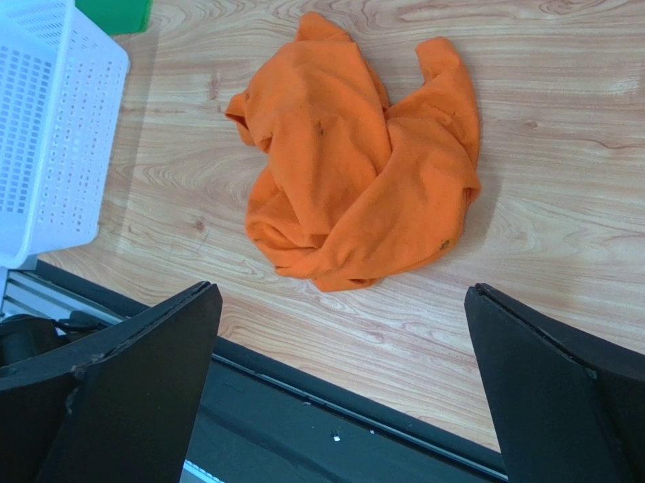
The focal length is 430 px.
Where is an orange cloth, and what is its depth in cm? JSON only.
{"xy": [366, 188], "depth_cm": 33.3}
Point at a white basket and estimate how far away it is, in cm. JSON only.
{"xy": [14, 135], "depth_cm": 67.2}
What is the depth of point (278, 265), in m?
0.38
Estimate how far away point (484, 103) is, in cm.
36.6
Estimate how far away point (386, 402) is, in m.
0.39
